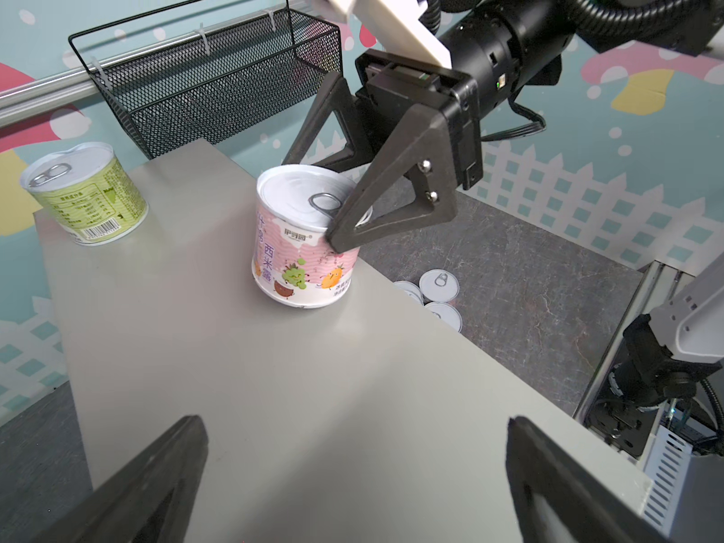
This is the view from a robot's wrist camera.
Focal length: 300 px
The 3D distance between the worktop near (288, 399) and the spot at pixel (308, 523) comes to 58 mm.
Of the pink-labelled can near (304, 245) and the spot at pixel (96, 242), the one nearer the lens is the pink-labelled can near (304, 245).
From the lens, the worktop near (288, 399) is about 186 mm away.
